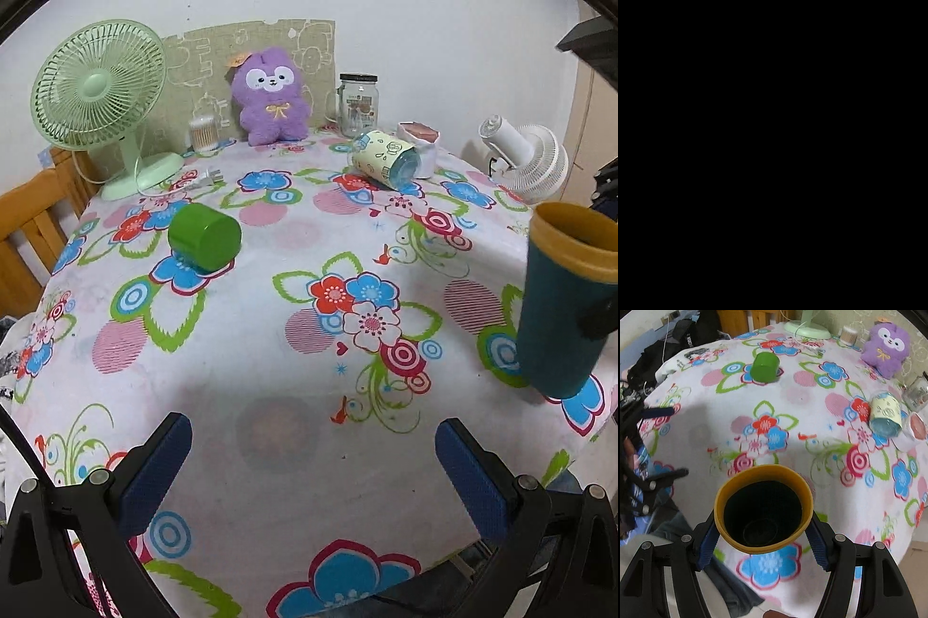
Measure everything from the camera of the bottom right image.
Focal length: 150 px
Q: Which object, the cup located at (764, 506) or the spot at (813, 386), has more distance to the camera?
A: I think the spot at (813, 386).
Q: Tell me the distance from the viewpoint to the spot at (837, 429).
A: That's 22.9 centimeters.
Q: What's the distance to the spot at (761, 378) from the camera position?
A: 24.4 centimeters from the camera.
